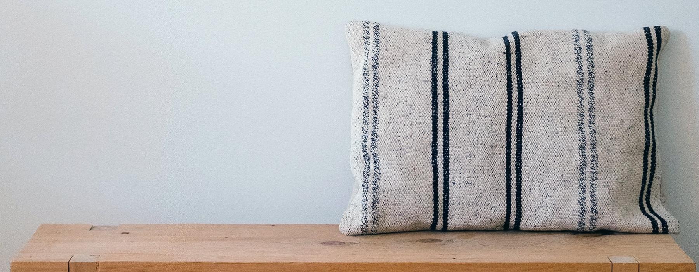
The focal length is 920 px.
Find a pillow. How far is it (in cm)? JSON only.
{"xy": [505, 131], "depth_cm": 154.3}
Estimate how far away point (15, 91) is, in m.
1.65
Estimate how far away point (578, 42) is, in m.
1.56
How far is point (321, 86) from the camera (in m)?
1.66
